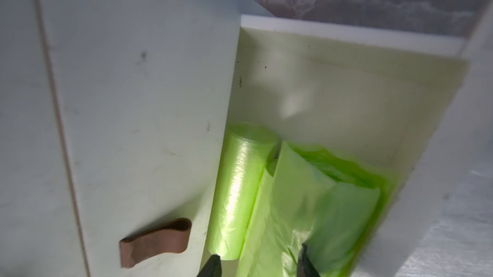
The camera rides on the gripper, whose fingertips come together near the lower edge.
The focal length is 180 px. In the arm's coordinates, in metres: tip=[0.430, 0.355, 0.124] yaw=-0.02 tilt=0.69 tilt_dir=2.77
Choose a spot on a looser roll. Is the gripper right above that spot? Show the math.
Looser roll: at (250, 141)
Spot straight below the gripper: (276, 246)
Gap right in the picture ~ -0.041 m
Gap up in the picture ~ 0.052 m
Picture right, in the arm's axes = (cos(yaw), sin(yaw)) = (cos(-0.02), sin(-0.02)) = (1.000, -0.020)
Picture up, in the arm's axes = (-sin(yaw), cos(yaw)) = (0.020, 1.000)
Move = gap right * picture right + gap up * picture up = -0.041 * (1.000, -0.020) + 0.052 * (0.020, 1.000) = (-0.040, 0.053) m
Goal = tip + move = (0.430, 0.355) + (-0.040, 0.053) = (0.390, 0.408) m
Length of the move = sqrt((-0.040)**2 + 0.053**2) = 0.066 m
Lined up (within 0.02 m)? 0.066 >= 0.02, so no
